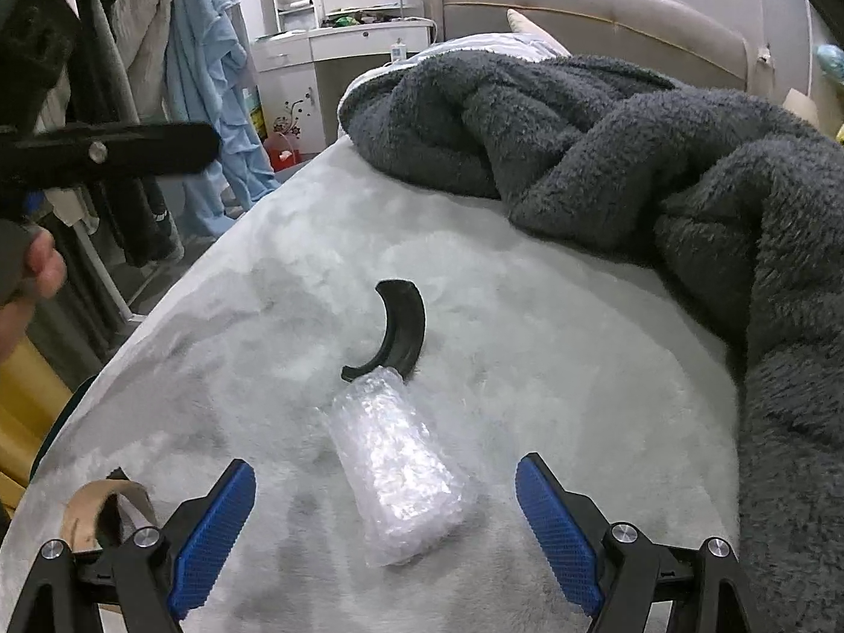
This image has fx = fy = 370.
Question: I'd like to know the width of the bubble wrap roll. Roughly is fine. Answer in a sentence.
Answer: To fit around the bubble wrap roll, the fingers should spread 0.03 meters.

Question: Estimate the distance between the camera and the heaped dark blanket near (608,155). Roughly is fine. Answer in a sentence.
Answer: In camera coordinates, the heaped dark blanket has a depth of 0.18 meters.

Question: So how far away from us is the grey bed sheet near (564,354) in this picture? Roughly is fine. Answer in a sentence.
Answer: The camera's distance to the grey bed sheet comes out to 0.17 meters.

